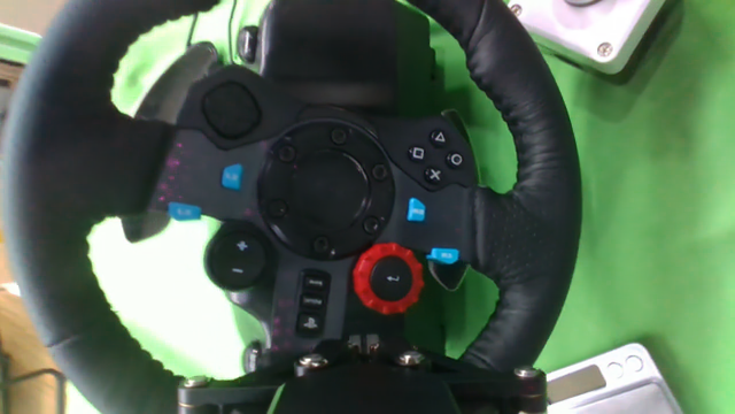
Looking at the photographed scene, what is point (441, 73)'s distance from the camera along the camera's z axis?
1.318ft

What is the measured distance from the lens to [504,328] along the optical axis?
26.1 cm

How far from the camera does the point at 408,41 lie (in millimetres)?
347

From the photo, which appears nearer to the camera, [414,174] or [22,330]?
[414,174]

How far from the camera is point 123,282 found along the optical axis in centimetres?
60.8

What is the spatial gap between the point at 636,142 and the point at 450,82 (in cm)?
13.8

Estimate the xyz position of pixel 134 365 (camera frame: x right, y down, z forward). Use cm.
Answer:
(-9.9, 6.8, 22.0)

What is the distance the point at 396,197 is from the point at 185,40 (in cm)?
40.0

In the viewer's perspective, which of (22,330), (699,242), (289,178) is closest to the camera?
(289,178)

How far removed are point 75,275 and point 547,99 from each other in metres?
0.232

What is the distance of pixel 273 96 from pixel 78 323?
129mm

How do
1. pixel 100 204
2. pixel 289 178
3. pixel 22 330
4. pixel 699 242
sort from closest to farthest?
1. pixel 100 204
2. pixel 289 178
3. pixel 699 242
4. pixel 22 330

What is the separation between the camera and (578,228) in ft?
0.872

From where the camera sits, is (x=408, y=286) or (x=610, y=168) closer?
(x=408, y=286)

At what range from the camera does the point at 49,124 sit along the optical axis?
0.204 m

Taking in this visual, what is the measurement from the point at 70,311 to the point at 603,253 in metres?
0.303

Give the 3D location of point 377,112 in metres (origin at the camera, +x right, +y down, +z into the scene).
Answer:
(0.004, -0.057, 0.331)

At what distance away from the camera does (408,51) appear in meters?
0.347

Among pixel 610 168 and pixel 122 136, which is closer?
pixel 122 136

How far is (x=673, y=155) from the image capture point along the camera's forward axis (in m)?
0.321

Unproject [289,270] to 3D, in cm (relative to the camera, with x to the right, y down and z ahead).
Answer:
(-3.9, 3.3, 24.9)

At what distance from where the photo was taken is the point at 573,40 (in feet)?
0.949

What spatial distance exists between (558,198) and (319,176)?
120 millimetres
